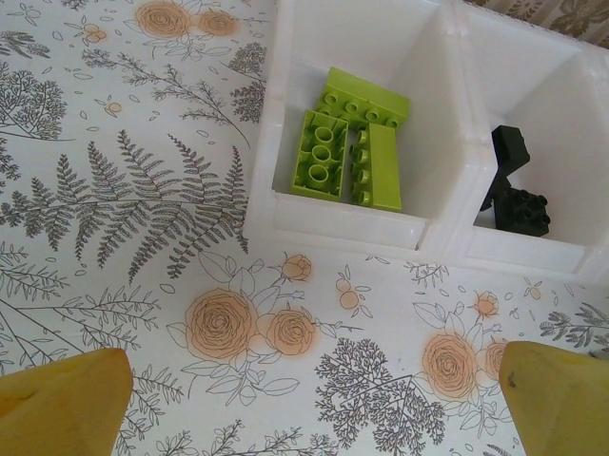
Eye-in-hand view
Question: Would a gripper starting at the left edge of the image have less or more risk of hitting the small black lego at <520, 214> than one at the right edge?
Answer: less

Question: If this image were split down the middle into two tiles, which tile would lack the small black lego at <520, 214>, right or left?
Answer: left

